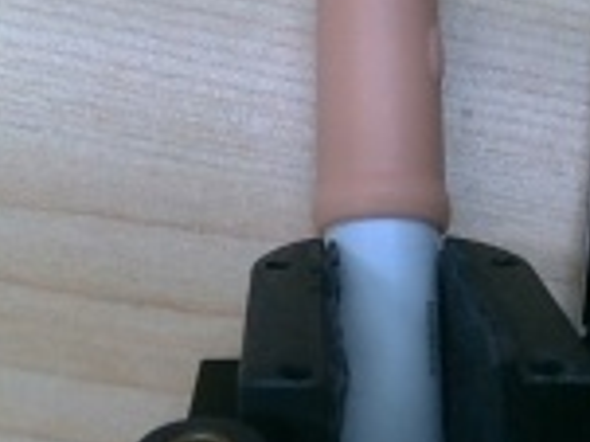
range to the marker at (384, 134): 9.2cm.
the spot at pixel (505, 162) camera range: 12.0cm.
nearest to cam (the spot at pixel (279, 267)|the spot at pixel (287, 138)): The spot at pixel (279, 267).
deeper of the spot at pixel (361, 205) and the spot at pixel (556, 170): The spot at pixel (556, 170).
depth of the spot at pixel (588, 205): 11.8cm.
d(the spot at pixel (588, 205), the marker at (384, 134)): 4.1cm.
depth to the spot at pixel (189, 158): 12.2cm.
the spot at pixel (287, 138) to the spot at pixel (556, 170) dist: 3.8cm.
